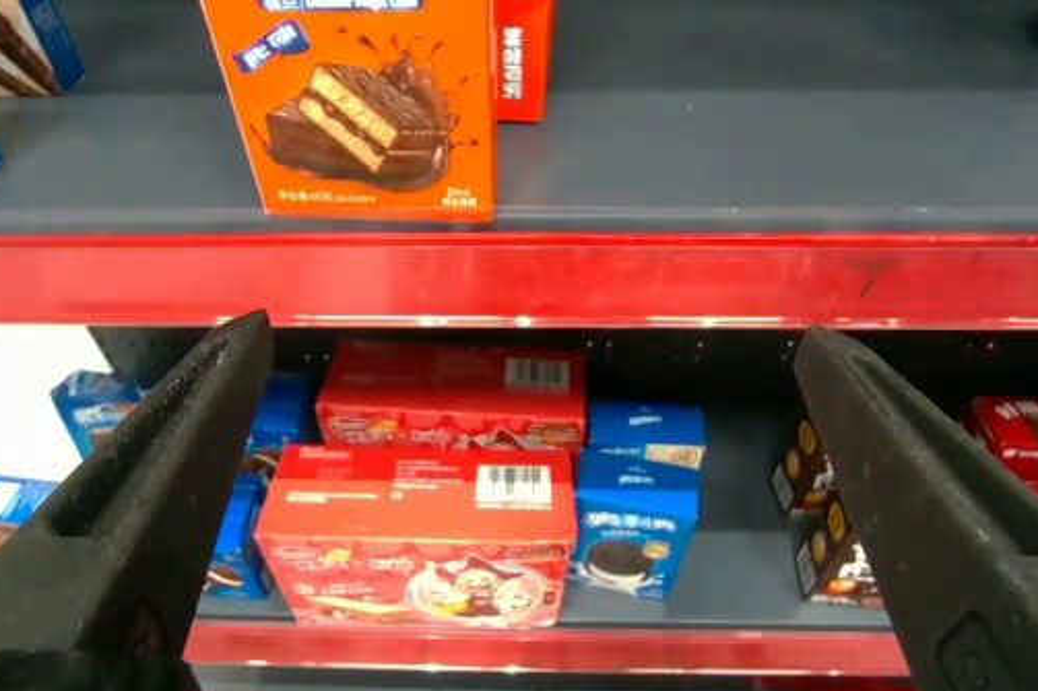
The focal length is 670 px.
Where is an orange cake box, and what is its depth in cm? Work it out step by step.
Pixel: (360, 81)
Opposite edges: (236, 111), (494, 111)
Size in pixels = 494 - 236 = 258 px
Real size ≈ 10.4 cm
Depth = focal length · real size / size in pixels = 670 · 10.4 / 258 = 27.0 cm
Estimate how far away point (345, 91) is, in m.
0.258
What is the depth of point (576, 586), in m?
0.616
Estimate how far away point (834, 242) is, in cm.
29.1
